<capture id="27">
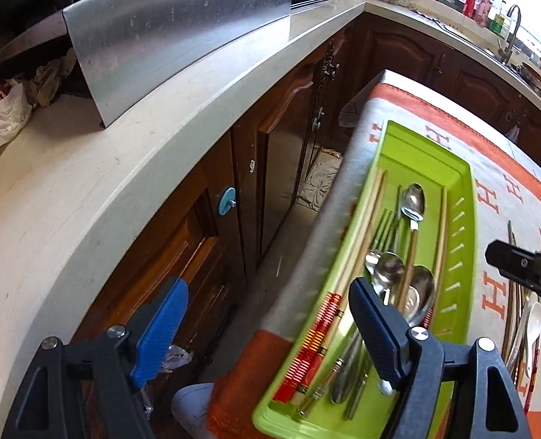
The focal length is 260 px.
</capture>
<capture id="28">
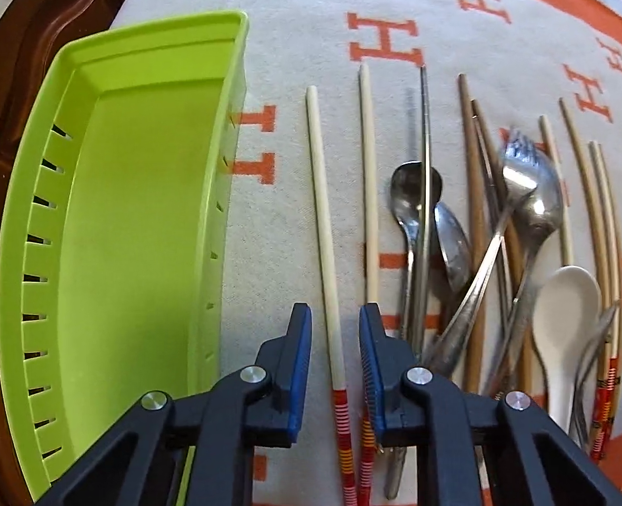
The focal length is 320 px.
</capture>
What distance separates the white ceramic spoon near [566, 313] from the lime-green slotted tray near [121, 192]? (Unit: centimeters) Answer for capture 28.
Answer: 24.6
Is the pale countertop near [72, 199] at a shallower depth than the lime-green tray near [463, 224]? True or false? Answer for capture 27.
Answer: true
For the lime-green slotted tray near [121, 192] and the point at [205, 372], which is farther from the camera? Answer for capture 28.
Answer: lime-green slotted tray near [121, 192]
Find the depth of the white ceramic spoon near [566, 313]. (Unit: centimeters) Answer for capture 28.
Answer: 13.0
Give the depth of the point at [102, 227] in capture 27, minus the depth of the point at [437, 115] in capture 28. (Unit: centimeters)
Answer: -4.9
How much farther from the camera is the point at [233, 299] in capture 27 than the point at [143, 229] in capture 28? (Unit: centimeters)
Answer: 45.2
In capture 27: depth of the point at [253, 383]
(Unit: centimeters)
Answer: 15.1
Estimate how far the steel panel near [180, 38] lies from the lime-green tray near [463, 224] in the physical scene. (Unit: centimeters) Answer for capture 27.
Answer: 30.2
